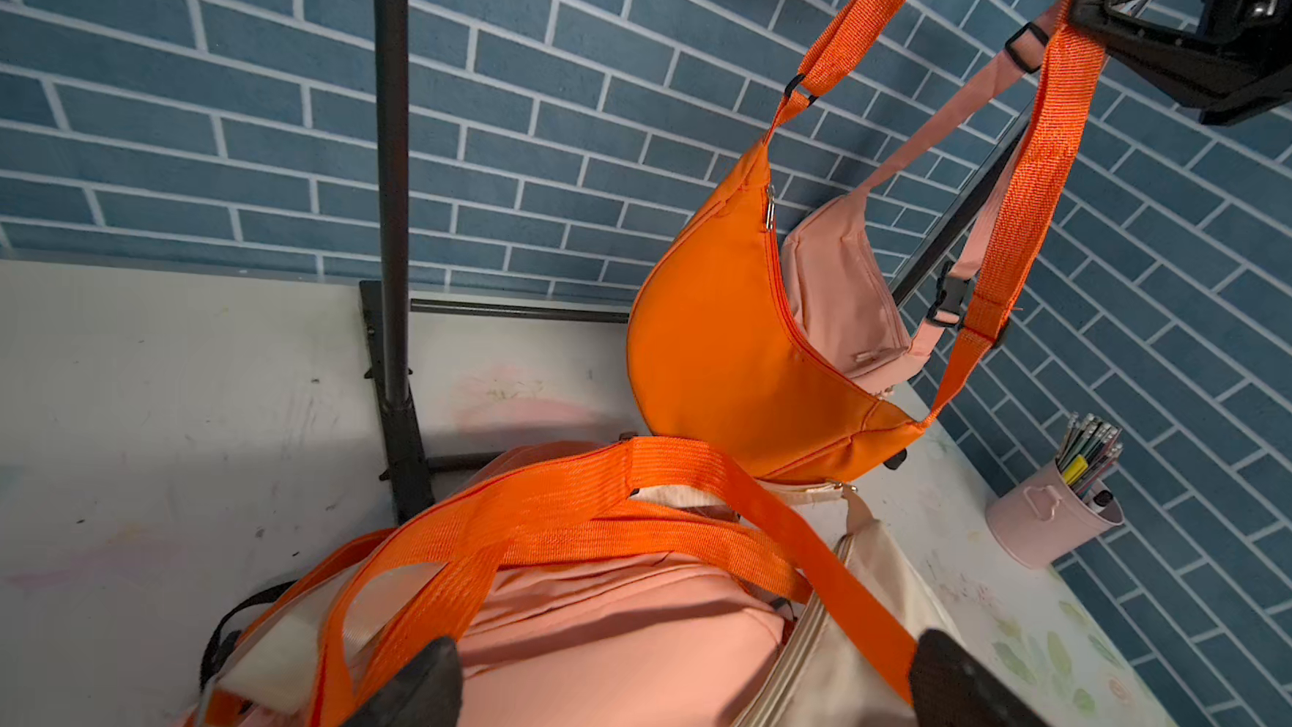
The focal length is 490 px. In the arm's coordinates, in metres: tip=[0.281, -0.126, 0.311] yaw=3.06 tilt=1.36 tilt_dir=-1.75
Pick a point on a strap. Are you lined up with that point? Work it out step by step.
Strap: pixel (842, 45)
Spot straight below the gripper: below the image
Gap right in the image ≈ 0.067 m
Gap up in the image ≈ 0.301 m
Image right, in the arm's axes = (cos(yaw), sin(yaw)) = (cos(3.06), sin(3.06)) = (-0.997, 0.082)
Image up, in the arm's axes = (-sin(yaw), cos(yaw)) = (-0.082, -0.997)
Move = gap right × image right + gap up × image up = 0.067 × (-0.997, 0.082) + 0.301 × (-0.082, -0.997) = (-0.091, -0.295) m
New position = tip + move = (0.281, -0.126) + (-0.091, -0.295) = (0.190, -0.421) m
Distance to move = √((-0.091)² + (-0.295)²) = 0.309 m
Lined up (within 0.02 m)? 0.309 ≥ 0.02, so no
